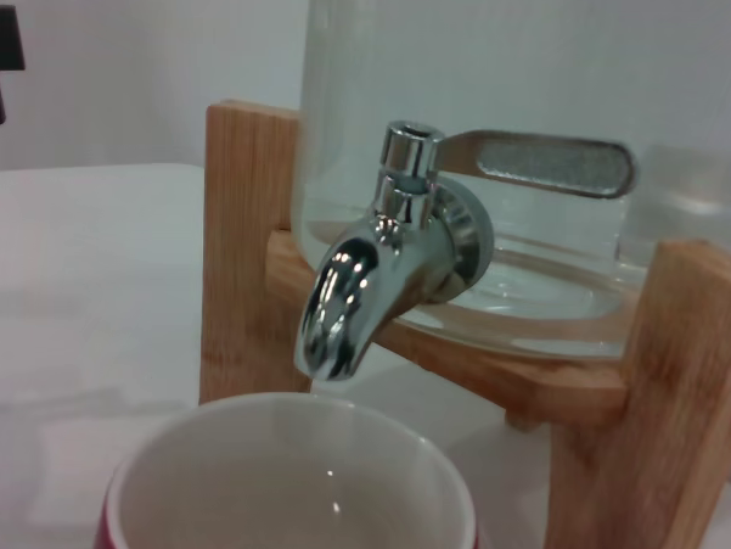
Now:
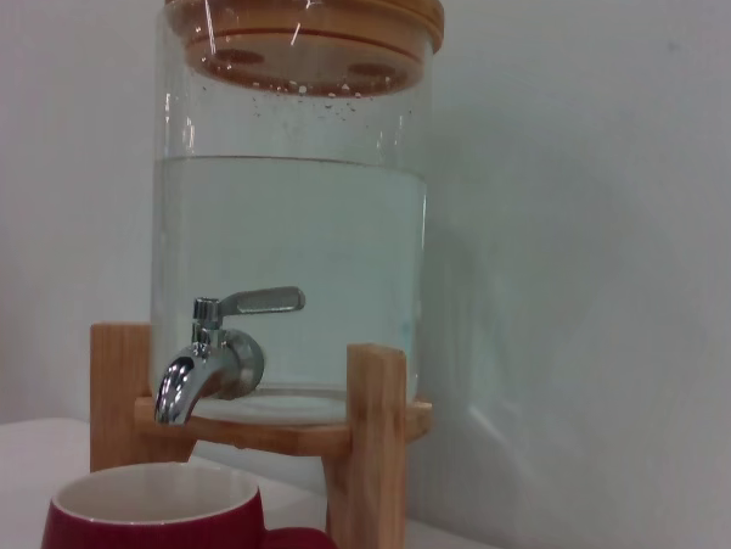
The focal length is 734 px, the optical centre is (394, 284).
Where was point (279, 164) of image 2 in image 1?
out of view
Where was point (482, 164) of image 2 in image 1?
out of view
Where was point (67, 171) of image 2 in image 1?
out of view
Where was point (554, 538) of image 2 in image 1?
out of view
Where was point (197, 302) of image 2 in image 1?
[392, 133]
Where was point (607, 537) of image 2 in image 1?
out of view
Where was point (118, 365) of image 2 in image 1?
[246, 176]
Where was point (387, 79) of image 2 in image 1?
out of view
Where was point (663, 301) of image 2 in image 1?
out of view
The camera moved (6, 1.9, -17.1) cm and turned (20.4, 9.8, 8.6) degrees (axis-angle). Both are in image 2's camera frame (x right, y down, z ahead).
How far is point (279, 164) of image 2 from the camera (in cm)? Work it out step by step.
In image 1: out of view, so can't triangulate
Estimated depth ≈ 35.8 cm
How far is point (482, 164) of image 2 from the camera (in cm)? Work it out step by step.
In image 1: out of view, so can't triangulate
Estimated depth ≈ 49.3 cm
